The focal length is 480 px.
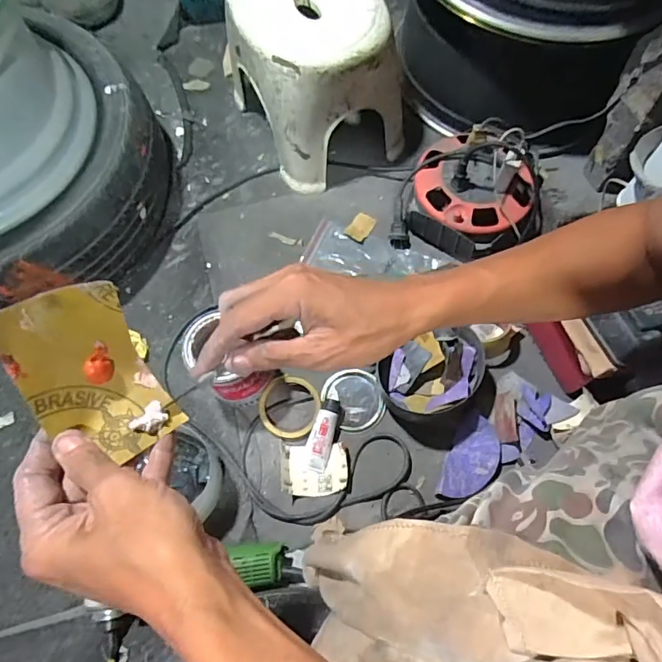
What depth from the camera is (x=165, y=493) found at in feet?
0.806

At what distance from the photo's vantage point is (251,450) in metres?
0.721

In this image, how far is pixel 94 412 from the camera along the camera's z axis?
0.995 ft

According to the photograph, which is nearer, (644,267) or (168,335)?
(644,267)

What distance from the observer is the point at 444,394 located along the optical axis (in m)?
0.668

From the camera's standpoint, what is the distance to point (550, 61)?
77.4 centimetres

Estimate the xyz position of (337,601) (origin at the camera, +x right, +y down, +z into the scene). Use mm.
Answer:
(5, 175, 294)

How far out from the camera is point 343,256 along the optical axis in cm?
85.0

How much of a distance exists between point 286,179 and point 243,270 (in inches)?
7.53

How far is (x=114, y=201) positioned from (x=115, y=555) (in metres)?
0.645

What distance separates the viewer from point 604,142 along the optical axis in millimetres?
741

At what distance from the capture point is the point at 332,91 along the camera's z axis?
764 mm

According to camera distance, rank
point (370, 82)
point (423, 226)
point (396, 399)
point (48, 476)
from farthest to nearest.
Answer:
point (423, 226), point (370, 82), point (396, 399), point (48, 476)

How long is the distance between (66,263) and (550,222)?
0.774 meters

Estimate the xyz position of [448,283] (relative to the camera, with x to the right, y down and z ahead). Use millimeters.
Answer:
(85, -32, 336)

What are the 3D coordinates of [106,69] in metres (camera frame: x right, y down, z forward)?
(-0.347, -0.404, 0.815)

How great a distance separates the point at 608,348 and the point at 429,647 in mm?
472

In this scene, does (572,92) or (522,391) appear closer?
(522,391)

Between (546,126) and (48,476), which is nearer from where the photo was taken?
(48,476)

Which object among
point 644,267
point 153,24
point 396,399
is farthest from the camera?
point 153,24

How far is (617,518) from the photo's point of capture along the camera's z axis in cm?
27.8

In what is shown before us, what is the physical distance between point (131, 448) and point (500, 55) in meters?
0.806

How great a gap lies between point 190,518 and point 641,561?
26.6 cm
